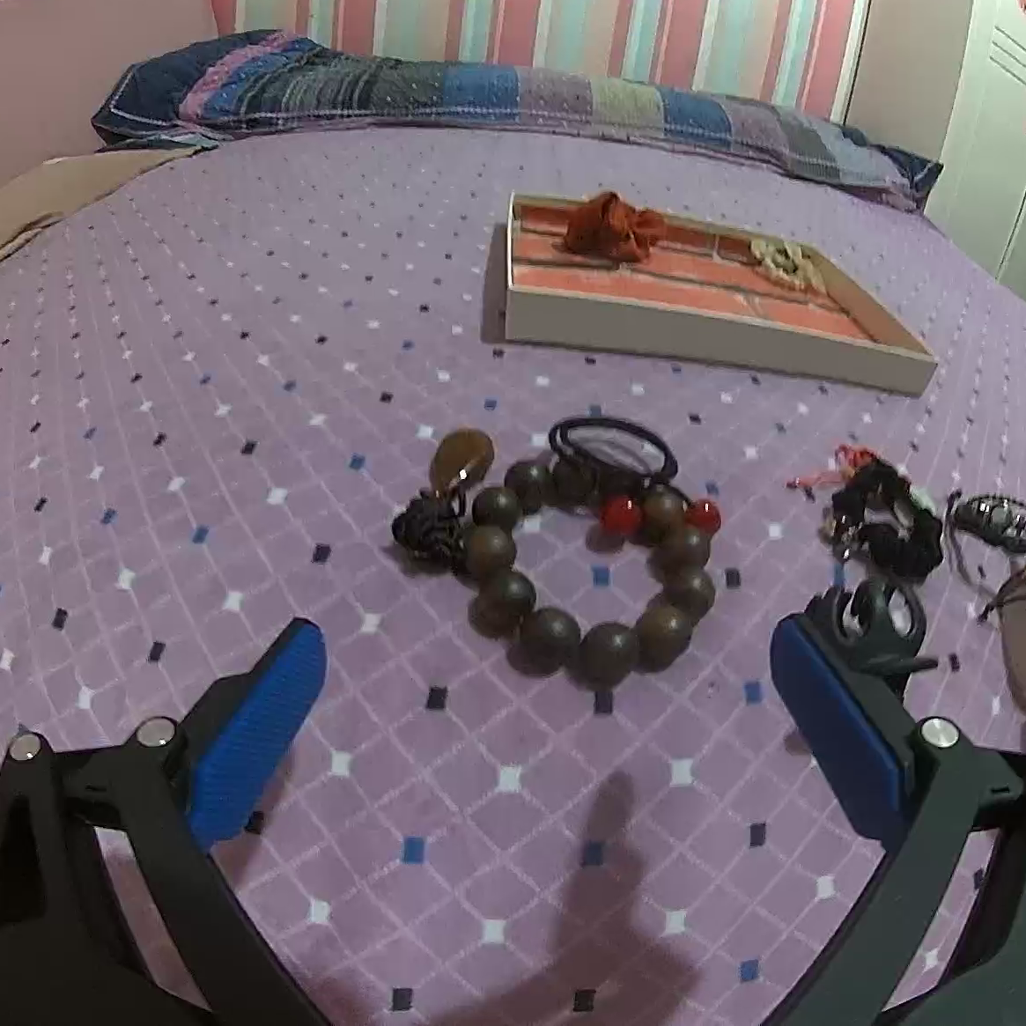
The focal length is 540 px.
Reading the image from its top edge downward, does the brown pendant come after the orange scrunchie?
yes
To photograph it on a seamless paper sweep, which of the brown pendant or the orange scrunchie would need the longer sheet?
the orange scrunchie
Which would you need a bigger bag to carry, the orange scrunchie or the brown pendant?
the orange scrunchie
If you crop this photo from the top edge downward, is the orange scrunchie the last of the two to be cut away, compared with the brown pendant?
no
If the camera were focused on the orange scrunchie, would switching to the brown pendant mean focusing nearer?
yes
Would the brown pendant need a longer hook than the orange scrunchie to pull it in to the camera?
no
